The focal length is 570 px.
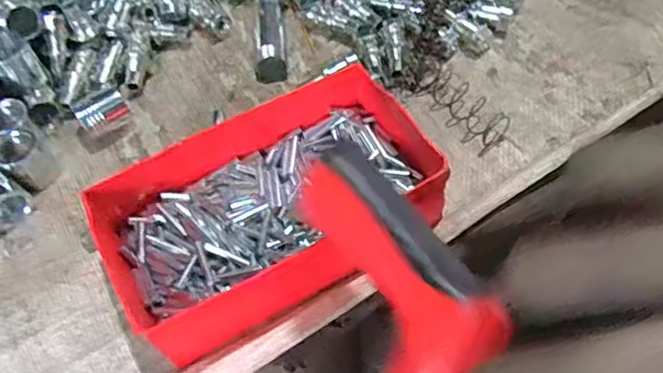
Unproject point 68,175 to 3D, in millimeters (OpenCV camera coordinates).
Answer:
(-187, -8, 419)

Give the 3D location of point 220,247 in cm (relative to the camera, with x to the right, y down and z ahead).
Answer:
(-6.6, 3.6, 34.2)

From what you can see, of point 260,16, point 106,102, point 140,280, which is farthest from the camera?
point 260,16

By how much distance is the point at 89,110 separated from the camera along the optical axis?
0.408 m

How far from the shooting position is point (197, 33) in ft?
1.569

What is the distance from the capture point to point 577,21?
0.451m

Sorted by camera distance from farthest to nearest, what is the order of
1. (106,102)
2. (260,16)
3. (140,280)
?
1. (260,16)
2. (106,102)
3. (140,280)

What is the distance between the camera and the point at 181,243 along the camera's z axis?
1.158 ft

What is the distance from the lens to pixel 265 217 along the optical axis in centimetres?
35.3

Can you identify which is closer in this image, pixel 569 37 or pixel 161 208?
pixel 161 208

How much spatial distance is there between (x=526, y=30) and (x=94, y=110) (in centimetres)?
33.5

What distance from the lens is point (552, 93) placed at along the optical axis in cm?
41.3

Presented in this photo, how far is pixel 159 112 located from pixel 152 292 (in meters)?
0.157

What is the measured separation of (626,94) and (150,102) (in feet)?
1.139

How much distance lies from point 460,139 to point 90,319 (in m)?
0.269

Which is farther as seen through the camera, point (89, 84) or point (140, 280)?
point (89, 84)

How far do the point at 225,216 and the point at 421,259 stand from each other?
152 millimetres

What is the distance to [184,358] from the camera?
0.313 metres

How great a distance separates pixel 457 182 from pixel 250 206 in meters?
0.139

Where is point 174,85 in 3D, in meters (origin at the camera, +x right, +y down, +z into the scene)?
(-0.121, -0.078, 0.452)

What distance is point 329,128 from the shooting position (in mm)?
384

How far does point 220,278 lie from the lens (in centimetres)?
33.5
